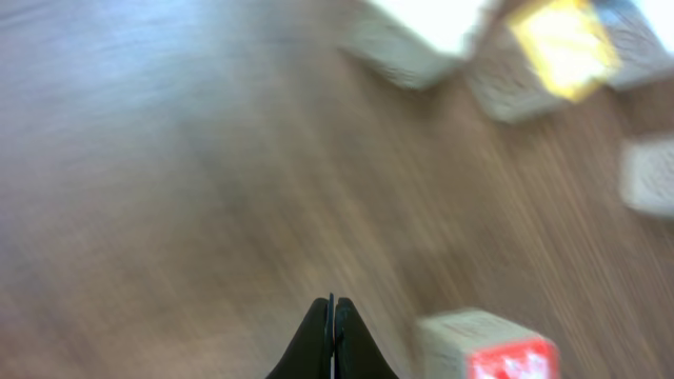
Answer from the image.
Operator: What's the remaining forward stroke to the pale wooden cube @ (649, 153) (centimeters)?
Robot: Still 7.2 cm.
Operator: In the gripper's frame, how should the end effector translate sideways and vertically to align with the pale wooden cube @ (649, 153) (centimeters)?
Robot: Move the gripper 13.9 cm right and 2.3 cm up.
